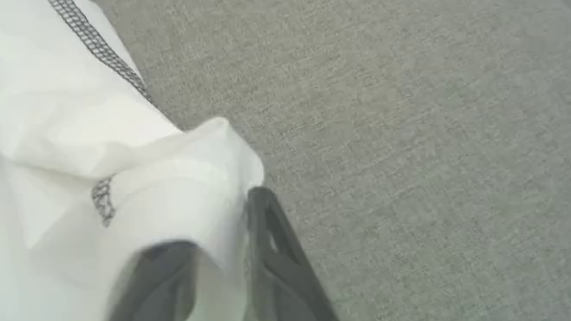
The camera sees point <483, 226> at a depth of seventeen centimetres.
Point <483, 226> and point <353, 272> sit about five centimetres from each other.
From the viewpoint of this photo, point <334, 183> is seventeen centimetres away.
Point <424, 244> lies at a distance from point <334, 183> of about four centimetres.
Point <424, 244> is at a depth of seventeen centimetres.
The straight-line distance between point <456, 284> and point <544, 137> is seven centimetres.
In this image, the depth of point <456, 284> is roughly sixteen centimetres.
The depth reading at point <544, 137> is nineteen centimetres.
